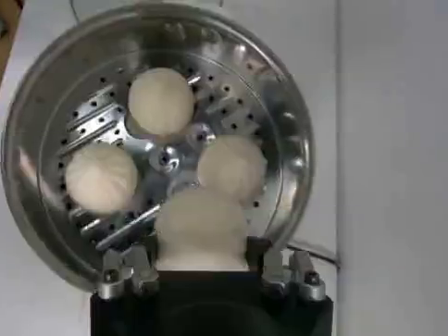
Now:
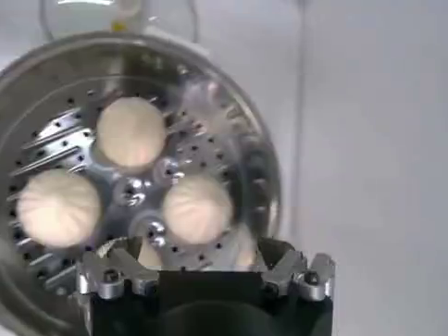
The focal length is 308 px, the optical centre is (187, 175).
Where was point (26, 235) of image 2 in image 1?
[76, 205]
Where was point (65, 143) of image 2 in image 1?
[102, 120]
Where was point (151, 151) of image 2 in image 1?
[181, 118]
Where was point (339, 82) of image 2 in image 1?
[384, 29]
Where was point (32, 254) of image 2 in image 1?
[83, 221]
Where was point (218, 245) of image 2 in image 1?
[256, 203]
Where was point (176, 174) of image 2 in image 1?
[208, 137]
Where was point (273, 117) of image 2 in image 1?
[310, 76]
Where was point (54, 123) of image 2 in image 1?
[90, 102]
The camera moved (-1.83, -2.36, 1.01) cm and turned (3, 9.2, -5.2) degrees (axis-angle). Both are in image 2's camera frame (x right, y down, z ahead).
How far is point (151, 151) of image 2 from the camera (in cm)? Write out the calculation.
Match in image 1: (181, 118)
Lens distortion: small
With the camera's turn undone = (181, 118) rotated by (-3, -9.2, 5.2) degrees = (136, 131)
Shift in y = 131 - 151 = -20 px
Pixels from centre = 131 - 175 = -44 px
Depth = (focal length × move down - pixels from centre × move ahead) / shift = (308 × (-2.36) - (-44) × 1.01) / (-20) = (-726.88 - (-44.44)) / (-20) = -682.44 / (-20) = 34.1 cm
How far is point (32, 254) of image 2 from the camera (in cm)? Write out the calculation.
Match in image 1: (83, 221)
Lens distortion: small
With the camera's turn undone = (83, 221) rotated by (-3, -9.2, 5.2) degrees = (18, 229)
Shift in y = 229 - 254 = -25 px
Pixels from centre = 229 - 175 = 54 px
Depth = (focal length × move down - pixels from centre × move ahead) / shift = (308 × (-2.36) - 54 × 1.01) / (-25) = (-726.88 - 54.54) / (-25) = -781.42 / (-25) = 31.3 cm
